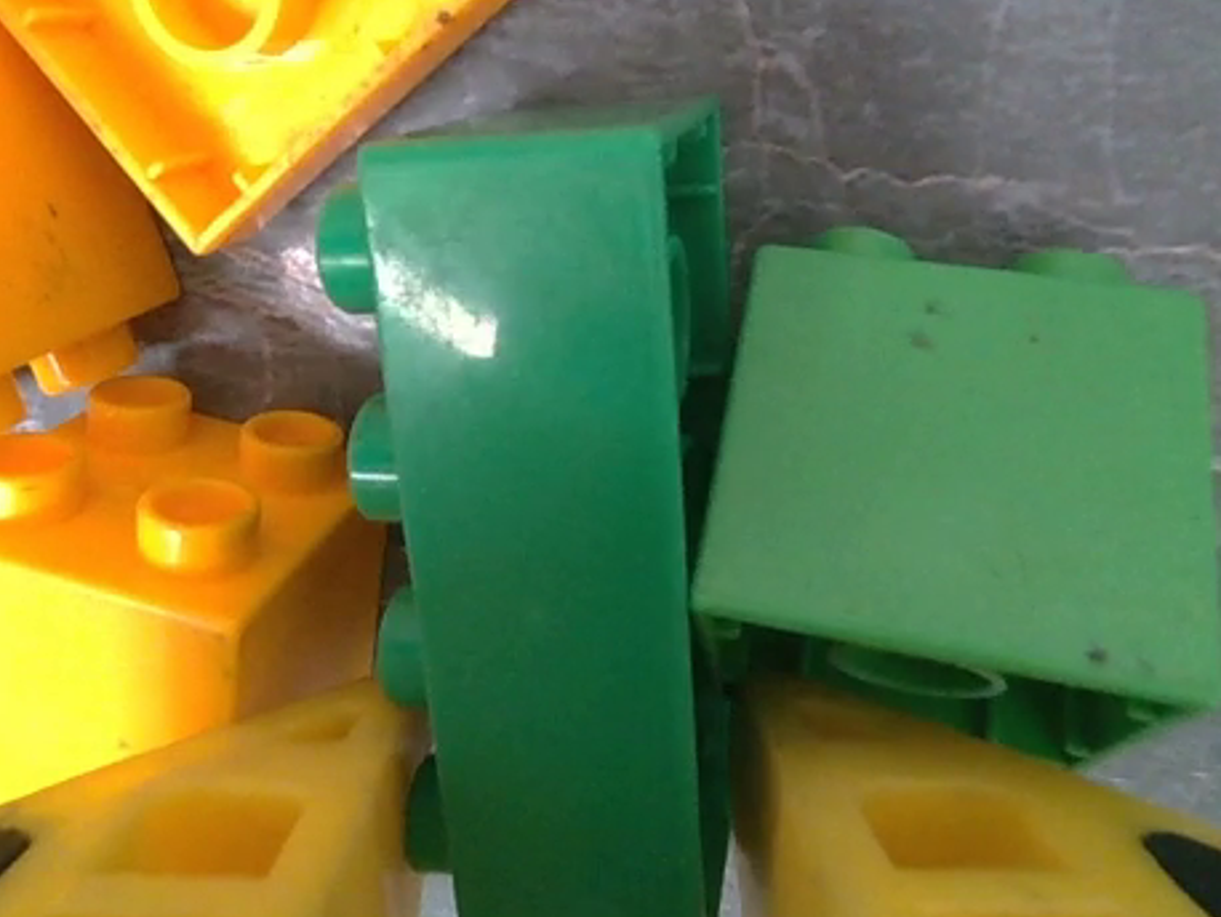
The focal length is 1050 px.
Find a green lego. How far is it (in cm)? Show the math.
Position in the image: (963, 505)
Opposite edges: (723, 441), (1216, 533)
Apparent span = √((1216 − 723)² + (533 − 441)²) = 502 px
Actual span ≈ 3.1 cm
Distance = focal length × actual span / apparent span = 1050 × 3.1 / 502 = 6.5 cm
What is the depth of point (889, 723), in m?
0.079
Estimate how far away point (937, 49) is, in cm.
8.4
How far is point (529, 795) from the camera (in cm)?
7.3
